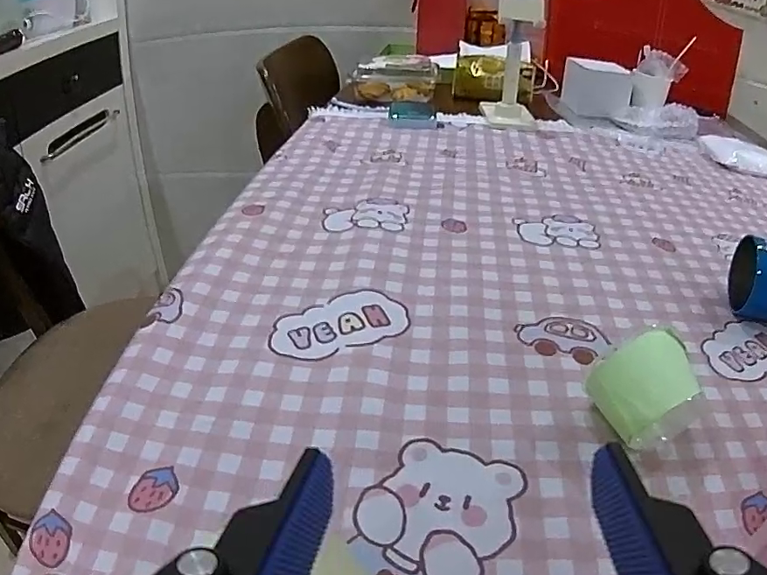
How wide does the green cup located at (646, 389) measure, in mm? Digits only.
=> 54
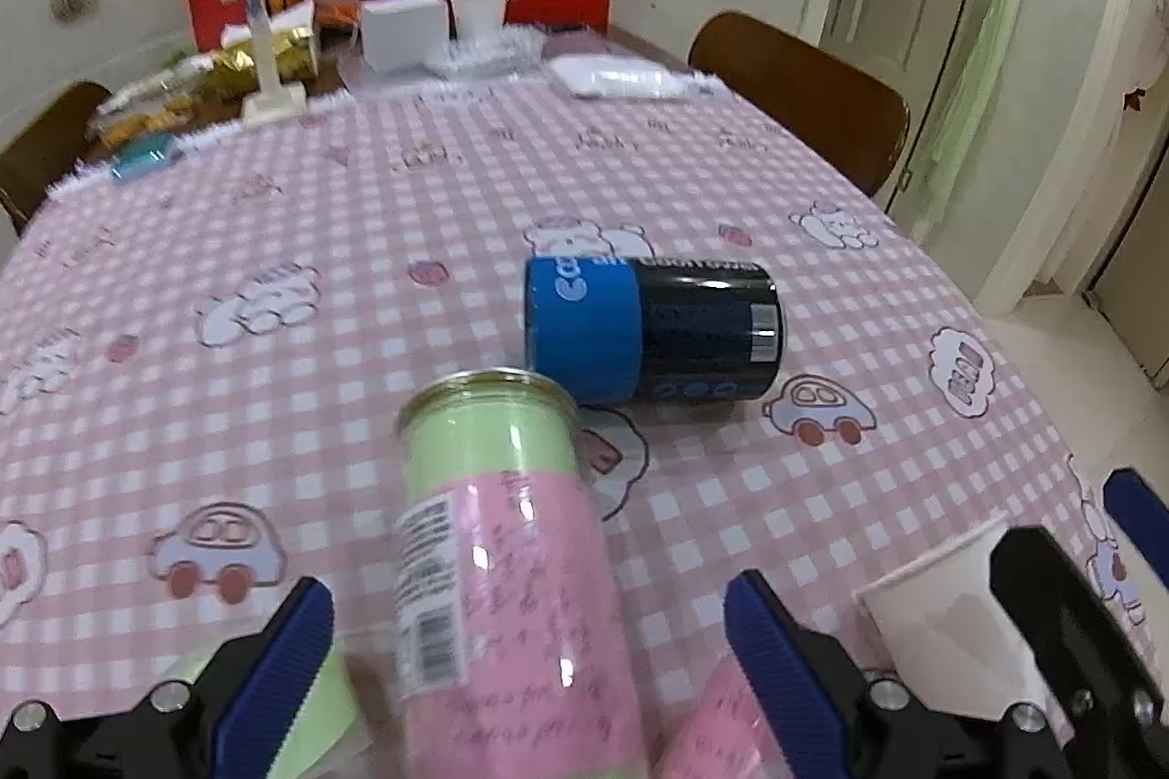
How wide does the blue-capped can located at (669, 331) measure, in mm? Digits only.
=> 59
